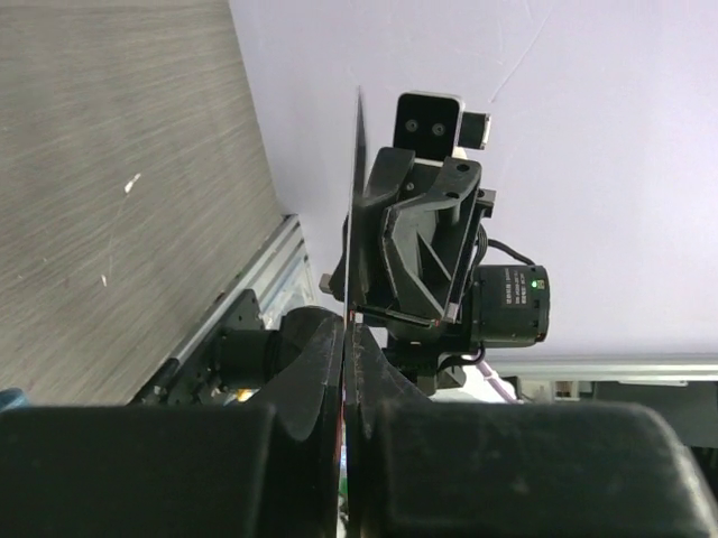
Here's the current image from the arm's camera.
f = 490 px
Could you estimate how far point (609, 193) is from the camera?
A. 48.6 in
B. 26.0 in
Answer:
B.
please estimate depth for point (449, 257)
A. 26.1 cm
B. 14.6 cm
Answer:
A.
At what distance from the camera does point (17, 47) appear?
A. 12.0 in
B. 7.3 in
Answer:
A.
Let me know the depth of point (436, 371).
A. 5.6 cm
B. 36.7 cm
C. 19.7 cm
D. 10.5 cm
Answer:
B.
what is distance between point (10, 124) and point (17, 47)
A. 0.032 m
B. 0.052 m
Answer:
B.
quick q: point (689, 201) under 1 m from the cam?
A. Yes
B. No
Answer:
A.
